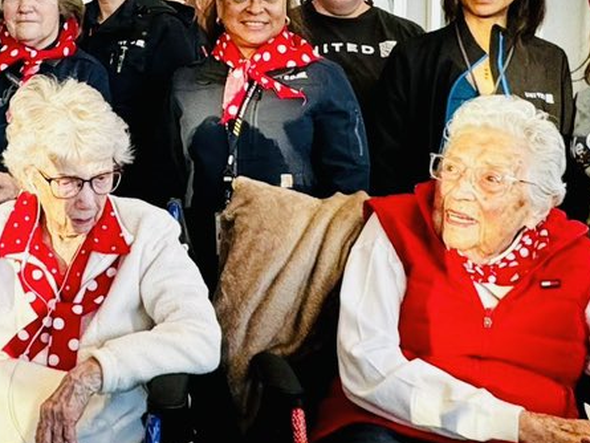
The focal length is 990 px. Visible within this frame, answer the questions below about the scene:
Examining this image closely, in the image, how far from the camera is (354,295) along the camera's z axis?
6.96 feet

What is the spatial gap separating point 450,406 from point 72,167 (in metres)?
0.88

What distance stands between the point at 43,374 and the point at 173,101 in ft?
3.46

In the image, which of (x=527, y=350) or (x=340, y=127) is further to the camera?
(x=340, y=127)

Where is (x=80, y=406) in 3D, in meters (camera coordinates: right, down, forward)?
(-0.39, 0.34, 1.78)

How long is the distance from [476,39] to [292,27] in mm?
512

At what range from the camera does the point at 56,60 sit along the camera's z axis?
263 cm

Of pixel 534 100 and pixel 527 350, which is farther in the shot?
pixel 534 100

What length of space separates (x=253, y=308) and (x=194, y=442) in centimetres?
34

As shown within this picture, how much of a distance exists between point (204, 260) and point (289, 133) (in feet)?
1.34

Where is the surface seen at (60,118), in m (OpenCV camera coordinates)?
(-0.49, -0.21, 2.02)

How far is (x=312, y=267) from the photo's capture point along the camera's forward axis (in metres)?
2.25

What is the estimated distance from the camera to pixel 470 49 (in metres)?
2.87

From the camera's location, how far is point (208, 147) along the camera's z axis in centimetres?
267

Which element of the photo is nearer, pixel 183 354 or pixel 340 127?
pixel 183 354

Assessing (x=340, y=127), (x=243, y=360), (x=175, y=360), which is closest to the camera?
(x=175, y=360)

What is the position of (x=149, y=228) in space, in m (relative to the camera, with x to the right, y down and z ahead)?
(-0.31, 0.02, 2.08)

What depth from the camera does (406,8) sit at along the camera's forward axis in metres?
8.11

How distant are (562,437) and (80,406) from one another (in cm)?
88

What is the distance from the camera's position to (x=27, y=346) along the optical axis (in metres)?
1.95

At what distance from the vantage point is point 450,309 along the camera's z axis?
6.81 ft

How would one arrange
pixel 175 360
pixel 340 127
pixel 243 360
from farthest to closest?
pixel 340 127 → pixel 243 360 → pixel 175 360

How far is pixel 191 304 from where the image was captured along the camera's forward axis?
200 cm
